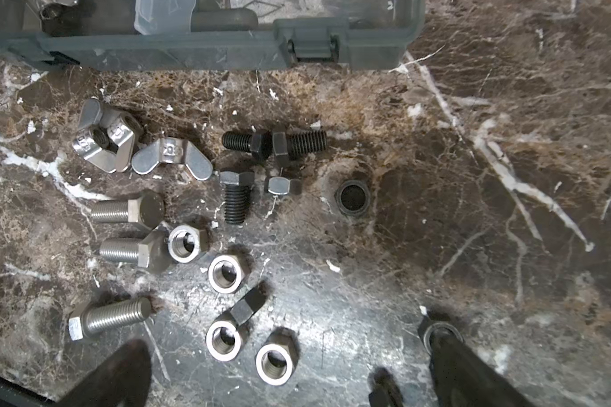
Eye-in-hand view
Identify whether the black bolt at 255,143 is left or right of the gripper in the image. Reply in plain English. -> To reach the black bolt at 255,143, the hand has to go left.
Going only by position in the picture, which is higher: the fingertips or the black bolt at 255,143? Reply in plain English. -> The black bolt at 255,143 is higher in the picture.
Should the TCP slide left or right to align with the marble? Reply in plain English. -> With respect to the fingers, the marble is located on the right.
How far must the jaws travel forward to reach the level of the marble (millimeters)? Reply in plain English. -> Depth-wise, along the approach, the marble lies in front of the fingers by 102 mm.
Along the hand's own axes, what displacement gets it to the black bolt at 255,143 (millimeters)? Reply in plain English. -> Measured from the fingertips in the gripper frame, the black bolt at 255,143 lies 24 mm left, 24 mm up and 117 mm forward.
